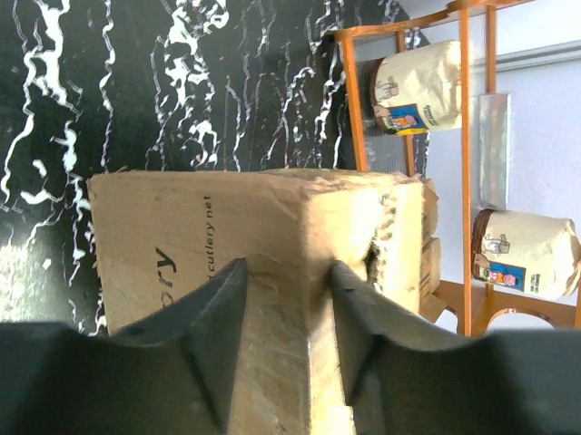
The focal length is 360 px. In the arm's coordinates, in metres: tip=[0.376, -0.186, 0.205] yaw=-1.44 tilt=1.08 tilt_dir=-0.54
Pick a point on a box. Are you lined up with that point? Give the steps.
Box: pixel (170, 227)
Spot straight below the gripper: (99, 226)
Offset right in the picture: about -0.011 m (measured parallel to the ground, though from here the point appears right of the landing spot)
Offset up in the picture: about 0.011 m
Picture right, in the arm's axes = (cos(yaw), sin(yaw)) = (cos(-1.44), sin(-1.44)) = (0.130, -0.991)
Picture up, in the arm's axes = (-sin(yaw), cos(yaw)) = (0.991, 0.130)
Move = offset right * picture right + offset up * picture up = -0.011 * (0.130, -0.991) + 0.011 * (0.991, 0.130) = (0.009, 0.012) m
New position = tip + move = (0.376, -0.186) + (0.009, 0.012) = (0.385, -0.174) m
Length of the move = sqrt(0.009^2 + 0.012^2) = 0.015 m
Lined up (within 0.02 m)? 0.015 < 0.02, so yes
